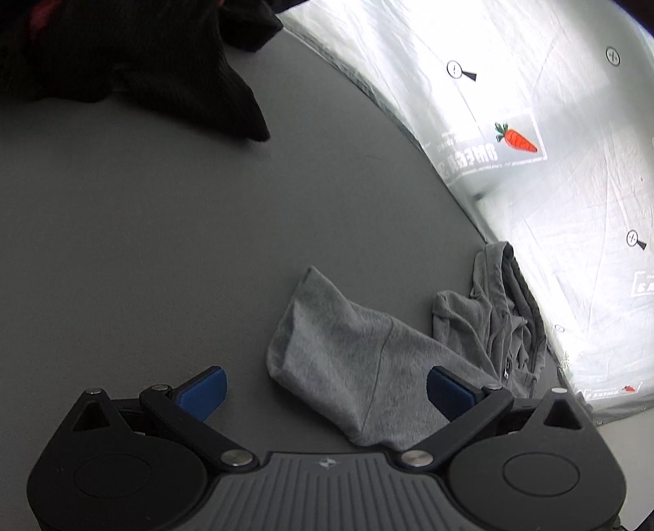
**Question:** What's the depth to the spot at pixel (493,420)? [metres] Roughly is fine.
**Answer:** Roughly 0.07 m from the viewpoint.

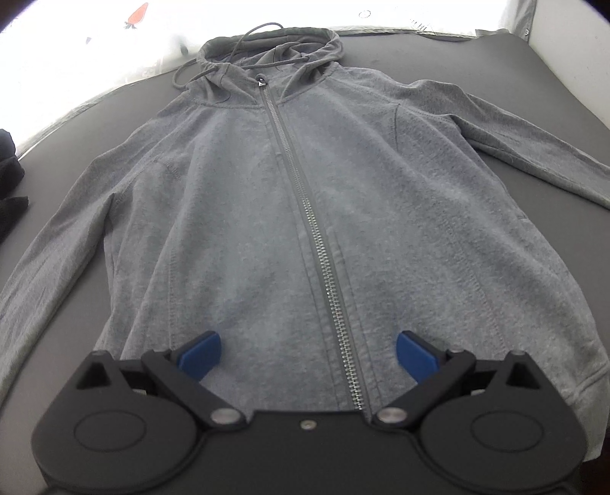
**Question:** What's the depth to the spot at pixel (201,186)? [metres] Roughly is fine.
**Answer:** Roughly 0.21 m from the viewpoint.

